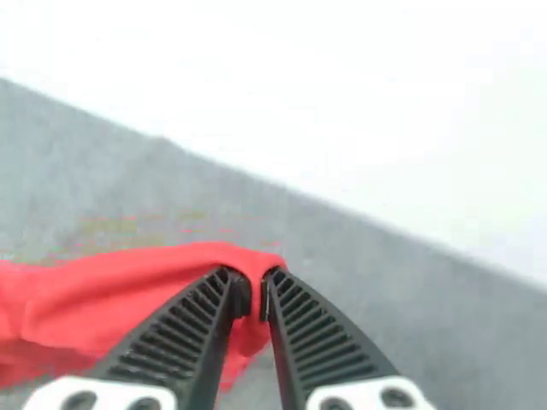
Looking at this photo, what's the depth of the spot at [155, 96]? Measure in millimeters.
The spot at [155, 96] sits about 547 mm away.

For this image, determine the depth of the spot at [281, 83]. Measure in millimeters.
Roughly 465 mm.

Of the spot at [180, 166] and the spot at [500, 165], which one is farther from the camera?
The farther one is the spot at [180, 166].

